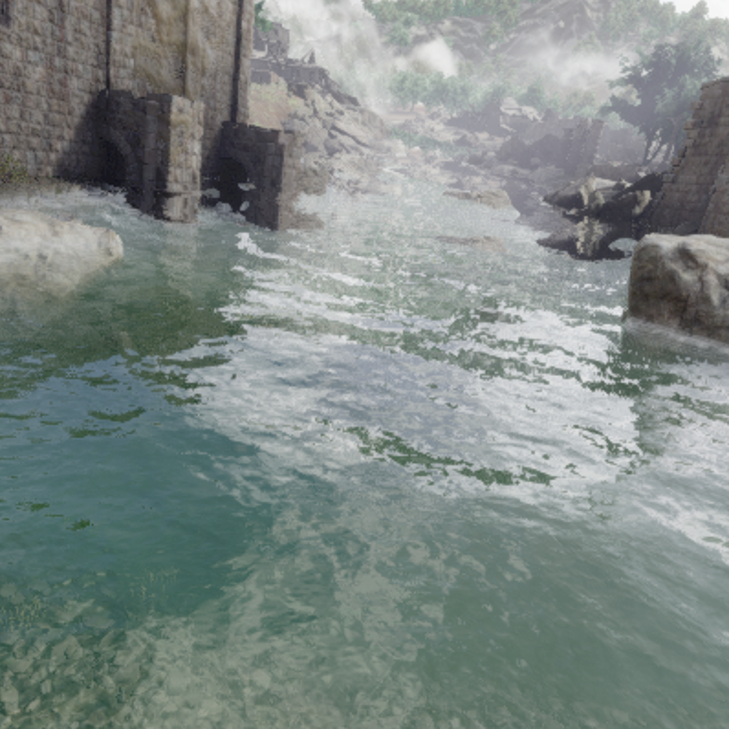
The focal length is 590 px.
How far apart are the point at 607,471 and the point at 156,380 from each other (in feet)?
24.8

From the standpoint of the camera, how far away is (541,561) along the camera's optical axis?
7297mm

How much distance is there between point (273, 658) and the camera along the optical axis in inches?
192

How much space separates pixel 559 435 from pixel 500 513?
3496mm

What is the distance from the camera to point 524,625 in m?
6.13

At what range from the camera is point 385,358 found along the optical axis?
1360 cm

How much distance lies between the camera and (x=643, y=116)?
74.6 m

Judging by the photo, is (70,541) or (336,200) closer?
(70,541)

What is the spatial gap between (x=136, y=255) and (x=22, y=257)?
4.75 metres

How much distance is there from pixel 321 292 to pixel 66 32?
485 inches

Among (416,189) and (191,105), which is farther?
(416,189)

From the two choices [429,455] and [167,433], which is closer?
[167,433]

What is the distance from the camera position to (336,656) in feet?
16.7

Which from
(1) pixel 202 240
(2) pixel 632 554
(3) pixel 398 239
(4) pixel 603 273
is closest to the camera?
(2) pixel 632 554

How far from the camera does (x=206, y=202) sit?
25080 mm

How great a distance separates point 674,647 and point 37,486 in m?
7.01

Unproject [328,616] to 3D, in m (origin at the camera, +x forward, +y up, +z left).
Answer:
(5.56, -2.50, 0.36)

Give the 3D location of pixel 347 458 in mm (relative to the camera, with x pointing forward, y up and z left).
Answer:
(8736, -1446, 303)

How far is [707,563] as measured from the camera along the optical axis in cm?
796

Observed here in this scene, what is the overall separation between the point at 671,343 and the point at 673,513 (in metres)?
4.49

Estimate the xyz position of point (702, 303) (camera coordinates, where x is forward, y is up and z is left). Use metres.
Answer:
(12.04, 1.01, -6.05)

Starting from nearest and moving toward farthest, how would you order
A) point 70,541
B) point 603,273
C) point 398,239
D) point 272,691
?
point 272,691 < point 70,541 < point 603,273 < point 398,239

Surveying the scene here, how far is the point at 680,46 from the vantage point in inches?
2901
